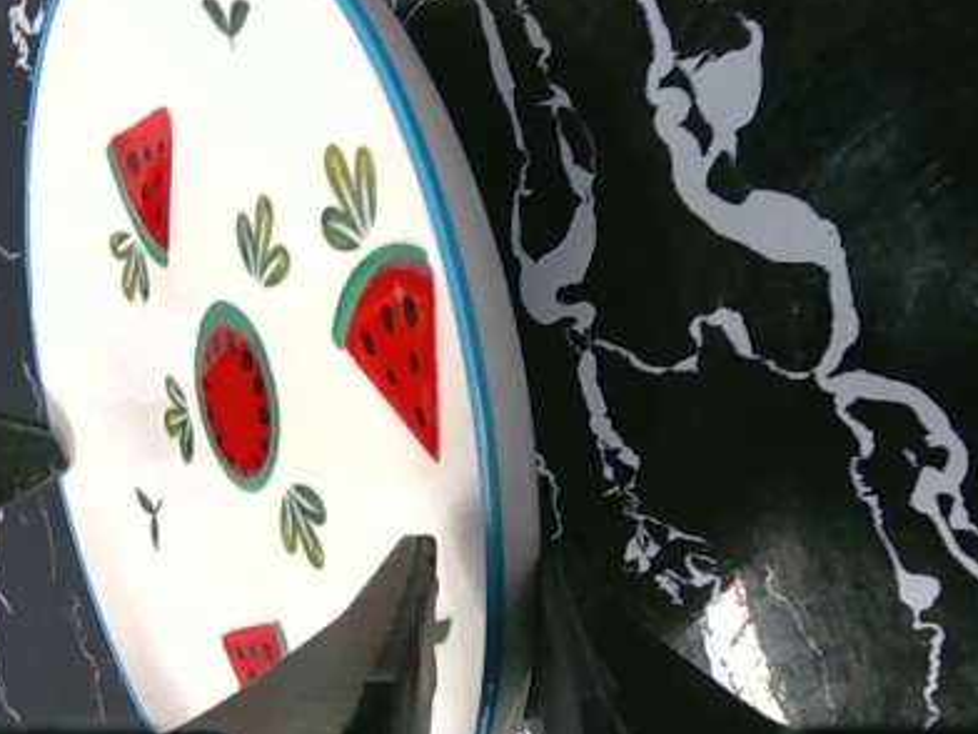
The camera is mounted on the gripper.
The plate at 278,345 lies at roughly 203 mm from the camera.
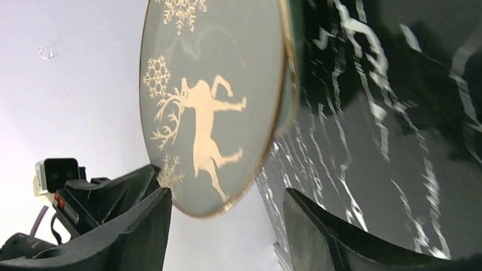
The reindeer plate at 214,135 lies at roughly 225 mm from the camera.
